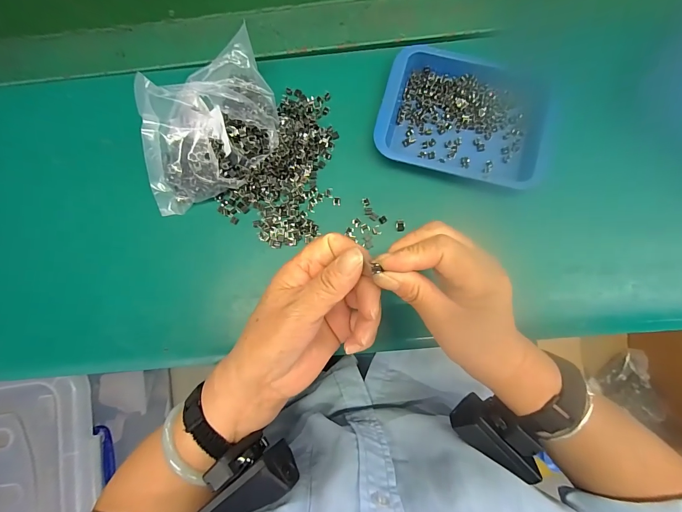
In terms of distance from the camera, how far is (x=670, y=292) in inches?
11.76

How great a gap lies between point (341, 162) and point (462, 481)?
28.1cm

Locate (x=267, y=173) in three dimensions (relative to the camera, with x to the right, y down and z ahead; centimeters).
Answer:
(-7.1, -8.0, 32.3)

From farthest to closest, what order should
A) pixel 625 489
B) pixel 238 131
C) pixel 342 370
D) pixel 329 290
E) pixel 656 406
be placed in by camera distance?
pixel 656 406 > pixel 342 370 > pixel 238 131 > pixel 625 489 > pixel 329 290

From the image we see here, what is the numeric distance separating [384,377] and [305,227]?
226mm

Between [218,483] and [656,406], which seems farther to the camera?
[656,406]

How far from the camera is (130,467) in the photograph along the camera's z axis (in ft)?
0.84

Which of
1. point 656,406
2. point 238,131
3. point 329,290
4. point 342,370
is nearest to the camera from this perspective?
point 329,290

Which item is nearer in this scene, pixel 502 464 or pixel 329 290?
pixel 329 290

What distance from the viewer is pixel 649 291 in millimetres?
300

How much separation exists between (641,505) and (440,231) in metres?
0.23

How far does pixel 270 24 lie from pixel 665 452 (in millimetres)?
510

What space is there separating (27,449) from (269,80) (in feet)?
2.78

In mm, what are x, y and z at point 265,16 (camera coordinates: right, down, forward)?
(-80, -255, 357)

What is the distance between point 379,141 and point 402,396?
0.957 ft

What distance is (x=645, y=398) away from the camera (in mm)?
889

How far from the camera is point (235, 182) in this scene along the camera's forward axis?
1.042 ft

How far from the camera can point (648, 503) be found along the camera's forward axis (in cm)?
22.4

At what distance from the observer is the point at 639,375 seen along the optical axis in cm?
90.6

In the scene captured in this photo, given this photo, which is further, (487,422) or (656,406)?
(656,406)

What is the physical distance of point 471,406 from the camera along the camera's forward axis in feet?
0.87

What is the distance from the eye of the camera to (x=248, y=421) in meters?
0.24

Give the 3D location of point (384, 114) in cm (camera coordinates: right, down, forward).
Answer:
(4.0, -13.1, 31.1)
